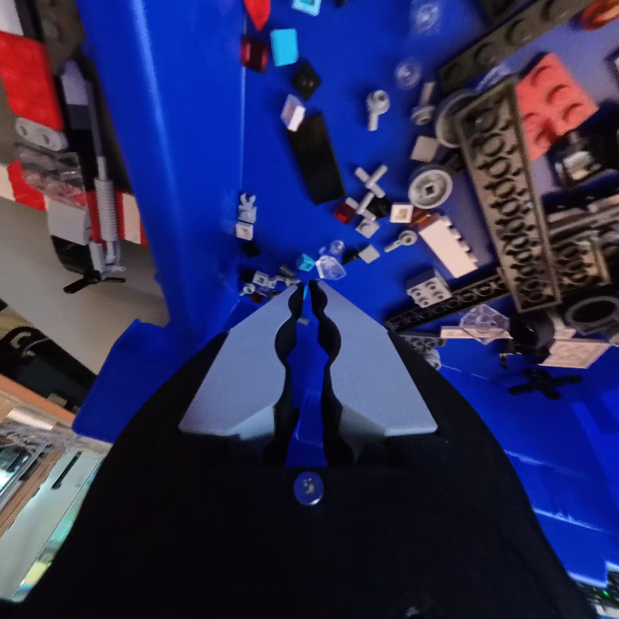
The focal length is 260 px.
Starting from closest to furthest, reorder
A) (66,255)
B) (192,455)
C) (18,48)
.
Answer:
(192,455)
(18,48)
(66,255)

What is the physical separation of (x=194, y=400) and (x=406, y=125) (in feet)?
0.38

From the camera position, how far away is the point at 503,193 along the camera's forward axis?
0.306ft

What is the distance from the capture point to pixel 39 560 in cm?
369.8

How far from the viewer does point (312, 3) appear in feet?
0.25

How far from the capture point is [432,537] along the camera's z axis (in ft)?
0.15

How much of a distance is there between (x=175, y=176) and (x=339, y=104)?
0.208 feet

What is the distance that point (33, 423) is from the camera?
1.03 metres

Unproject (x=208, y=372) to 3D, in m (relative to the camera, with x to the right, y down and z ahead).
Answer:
(-0.031, 0.019, 0.079)

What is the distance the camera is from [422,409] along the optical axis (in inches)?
2.78

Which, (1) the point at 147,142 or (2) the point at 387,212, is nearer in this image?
(1) the point at 147,142

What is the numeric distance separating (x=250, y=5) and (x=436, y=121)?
2.67 inches

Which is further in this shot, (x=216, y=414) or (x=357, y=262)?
(x=357, y=262)

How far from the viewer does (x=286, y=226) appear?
0.443 feet

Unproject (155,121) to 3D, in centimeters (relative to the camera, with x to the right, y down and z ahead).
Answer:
(-4.0, -4.9, 6.8)

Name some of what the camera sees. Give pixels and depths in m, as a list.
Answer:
- blue bin (187, 161): 0.083 m
- long grey plate (506, 197): 0.093 m

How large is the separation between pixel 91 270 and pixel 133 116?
0.335 feet

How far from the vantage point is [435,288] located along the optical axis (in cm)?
13.2
